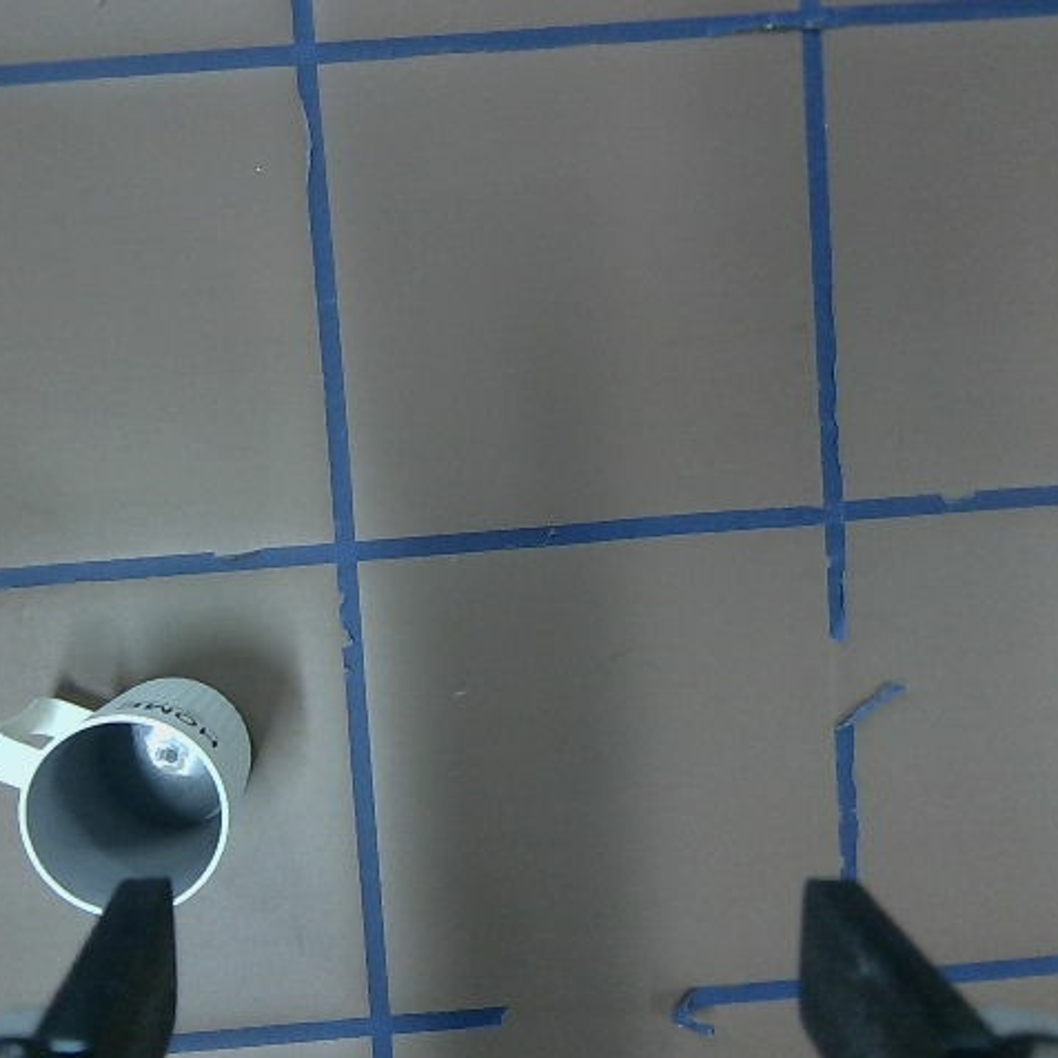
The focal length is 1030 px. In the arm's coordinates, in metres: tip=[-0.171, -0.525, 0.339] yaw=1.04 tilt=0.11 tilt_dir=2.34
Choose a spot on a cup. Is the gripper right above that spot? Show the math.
Cup: at (131, 786)
Going straight down, the gripper lands at: (413, 647)
Gap right in the image: about -0.138 m
Gap up in the image: about -0.065 m
Image right, in the arm's axes = (cos(yaw), sin(yaw)) = (cos(1.04), sin(1.04)) = (0.506, 0.862)
Image up, in the arm's axes = (-sin(yaw), cos(yaw)) = (-0.862, 0.506)
Move = gap right * image right + gap up * image up = -0.138 * (0.506, 0.862) + (-0.065) * (-0.862, 0.506) = (-0.014, -0.152) m
New position = tip + move = (-0.171, -0.525) + (-0.014, -0.152) = (-0.185, -0.677) m
Length of the move = sqrt((-0.014)^2 + (-0.152)^2) = 0.153 m
Lined up (within 0.02 m)? 0.153 >= 0.02, so no
